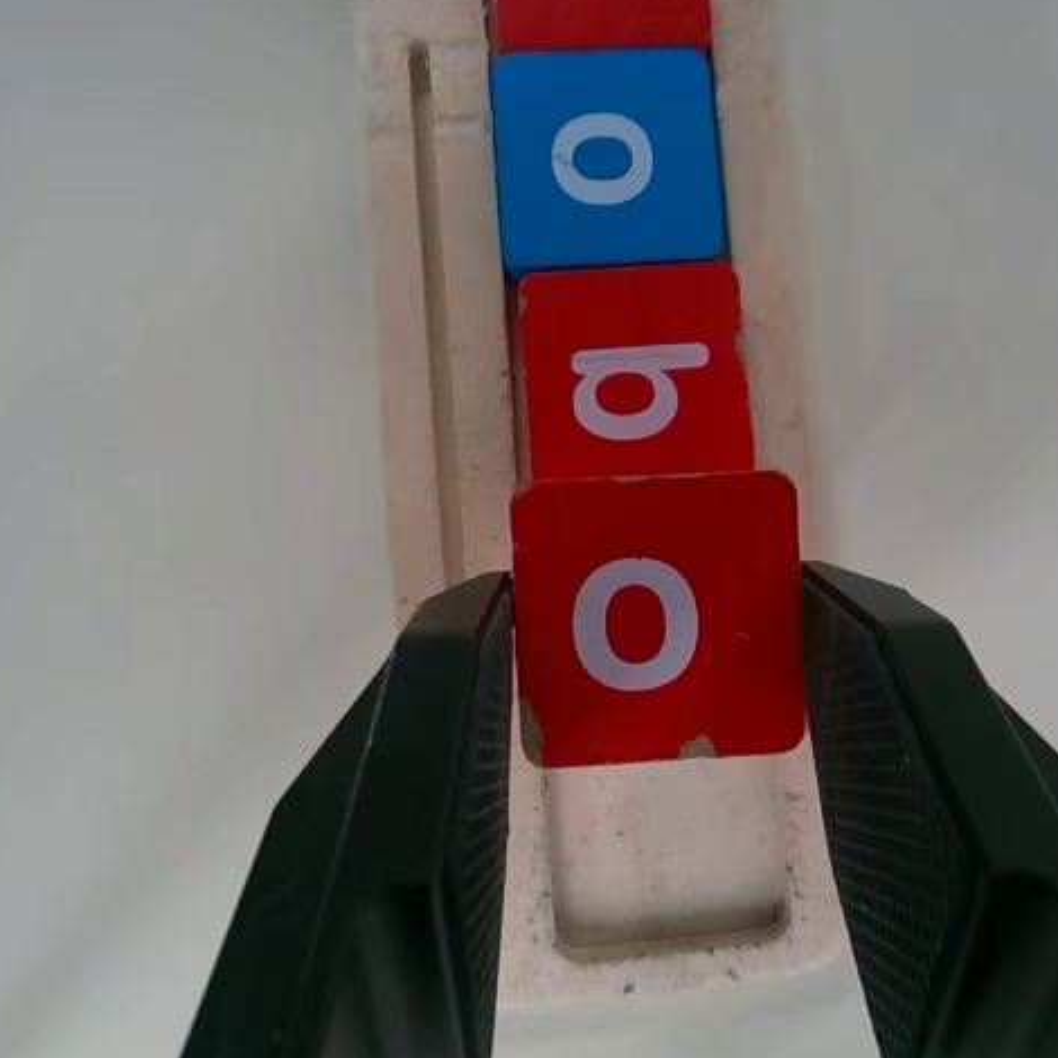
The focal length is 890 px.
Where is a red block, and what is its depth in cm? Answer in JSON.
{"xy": [656, 586], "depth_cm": 9.5}
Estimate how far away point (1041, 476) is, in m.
0.137
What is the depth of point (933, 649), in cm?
7.2
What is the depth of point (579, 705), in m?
0.095
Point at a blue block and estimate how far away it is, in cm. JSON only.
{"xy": [611, 129], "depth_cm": 11.9}
